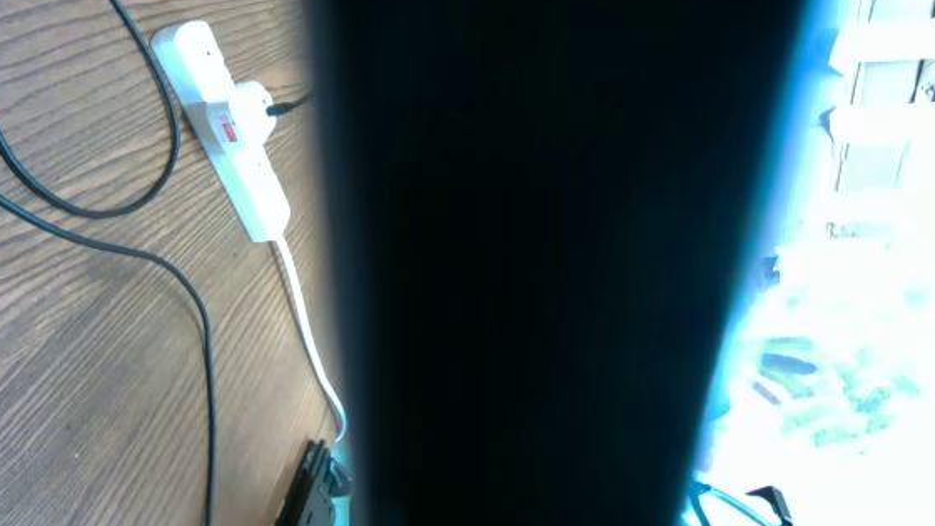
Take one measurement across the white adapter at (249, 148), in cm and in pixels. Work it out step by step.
Real size: about 19.8 cm
Edges: (185, 23), (286, 219)
Apparent size = sqrt((286 - 185)^2 + (219 - 23)^2) = 220 px
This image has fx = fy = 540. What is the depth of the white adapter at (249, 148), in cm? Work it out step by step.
Distance = focal length * real size / apparent size = 540 * 19.8 / 220 = 48.6 cm
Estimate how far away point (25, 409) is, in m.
0.296
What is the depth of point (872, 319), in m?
0.928
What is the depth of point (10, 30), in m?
0.314
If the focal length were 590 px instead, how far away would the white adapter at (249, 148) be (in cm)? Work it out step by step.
Distance = focal length * real size / apparent size = 590 * 19.8 / 220 = 53.1 cm
